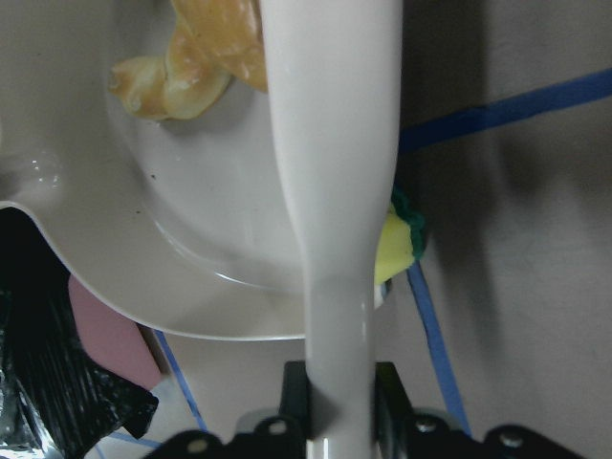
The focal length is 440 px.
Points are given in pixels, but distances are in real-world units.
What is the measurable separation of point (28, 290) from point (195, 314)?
136 mm

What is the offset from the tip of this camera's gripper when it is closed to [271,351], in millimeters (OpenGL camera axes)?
(-38, -25, -142)

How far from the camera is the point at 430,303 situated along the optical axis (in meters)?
0.23

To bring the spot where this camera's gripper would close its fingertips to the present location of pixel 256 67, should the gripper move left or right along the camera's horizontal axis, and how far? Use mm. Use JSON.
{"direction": "left", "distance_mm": 33}

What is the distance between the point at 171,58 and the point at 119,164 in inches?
3.37

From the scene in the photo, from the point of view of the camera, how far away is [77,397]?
320 mm

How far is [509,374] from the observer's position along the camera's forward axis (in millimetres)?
219

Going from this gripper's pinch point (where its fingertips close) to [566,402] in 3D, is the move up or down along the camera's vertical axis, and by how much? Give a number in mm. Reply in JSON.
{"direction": "down", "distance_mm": 24}

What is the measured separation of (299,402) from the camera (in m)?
0.13

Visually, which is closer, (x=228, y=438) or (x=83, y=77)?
(x=83, y=77)

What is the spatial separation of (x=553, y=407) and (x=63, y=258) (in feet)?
0.84

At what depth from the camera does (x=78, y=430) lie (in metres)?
0.32

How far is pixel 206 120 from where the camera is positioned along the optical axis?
0.24 m

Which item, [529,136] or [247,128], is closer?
[529,136]

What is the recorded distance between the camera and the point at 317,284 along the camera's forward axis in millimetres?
141

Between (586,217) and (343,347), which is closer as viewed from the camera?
(343,347)

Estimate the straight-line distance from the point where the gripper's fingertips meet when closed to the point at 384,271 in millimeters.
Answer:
59

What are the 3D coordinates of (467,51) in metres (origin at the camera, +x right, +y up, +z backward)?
(0.061, 0.068, -0.172)

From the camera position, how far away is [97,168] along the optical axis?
25.7 cm

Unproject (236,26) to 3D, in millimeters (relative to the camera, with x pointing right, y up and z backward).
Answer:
(-29, 77, -169)

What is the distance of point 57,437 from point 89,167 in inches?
7.68

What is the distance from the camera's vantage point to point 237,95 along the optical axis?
226mm

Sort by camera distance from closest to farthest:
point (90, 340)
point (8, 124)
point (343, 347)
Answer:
1. point (343, 347)
2. point (8, 124)
3. point (90, 340)

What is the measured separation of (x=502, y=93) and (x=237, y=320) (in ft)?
0.55

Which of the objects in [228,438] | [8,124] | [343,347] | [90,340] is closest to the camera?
[343,347]

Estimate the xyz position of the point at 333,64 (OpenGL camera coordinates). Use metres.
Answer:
(0.006, 0.047, -0.127)

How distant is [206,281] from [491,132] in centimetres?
17.7
